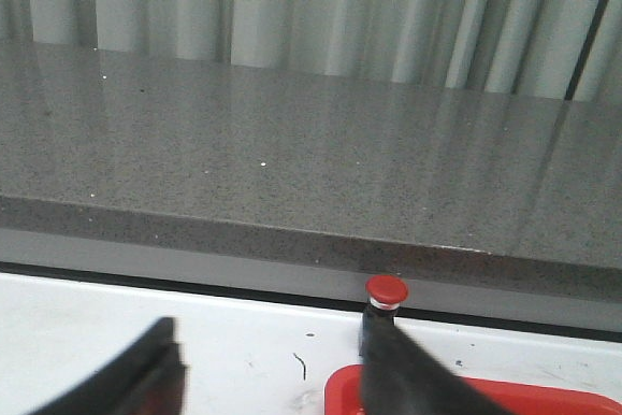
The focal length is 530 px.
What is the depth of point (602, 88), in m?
1.089
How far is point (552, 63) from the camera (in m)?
1.057
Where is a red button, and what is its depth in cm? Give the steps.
Location: (387, 289)
Edge pixels: (366, 289), (407, 289)
Apparent span = 407 − 366 = 41 px
True span ≈ 3.8 cm
Depth = focal length × true span / apparent span = 530 × 3.8 / 41 = 49.1 cm
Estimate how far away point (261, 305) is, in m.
0.574
